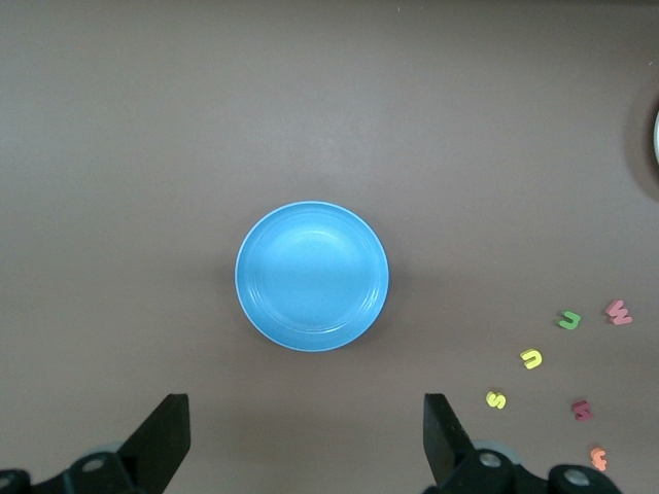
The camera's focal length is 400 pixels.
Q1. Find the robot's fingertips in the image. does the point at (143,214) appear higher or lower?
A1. higher

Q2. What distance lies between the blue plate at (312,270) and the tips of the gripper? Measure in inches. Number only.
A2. 14.5

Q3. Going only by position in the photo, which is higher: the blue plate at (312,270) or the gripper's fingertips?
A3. the blue plate at (312,270)

